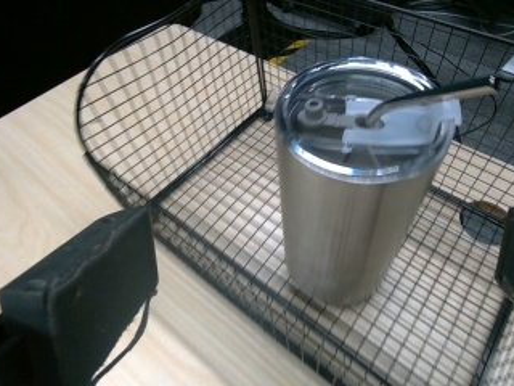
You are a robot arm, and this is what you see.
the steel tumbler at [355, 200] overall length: 6.6 in
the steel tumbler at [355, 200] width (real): 3.4 in
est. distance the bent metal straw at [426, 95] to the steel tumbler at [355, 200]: 2.2 in
